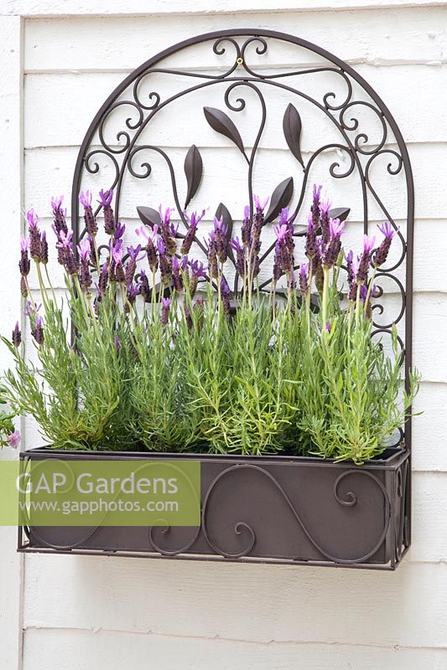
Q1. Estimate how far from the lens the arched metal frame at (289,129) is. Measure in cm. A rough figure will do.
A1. The estimated depth of the arched metal frame at (289,129) from the camera is 171 cm.

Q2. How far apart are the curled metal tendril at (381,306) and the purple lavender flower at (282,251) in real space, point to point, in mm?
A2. The vector from the curled metal tendril at (381,306) to the purple lavender flower at (282,251) has a length of 190 mm.

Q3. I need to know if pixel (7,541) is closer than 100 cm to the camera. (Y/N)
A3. N

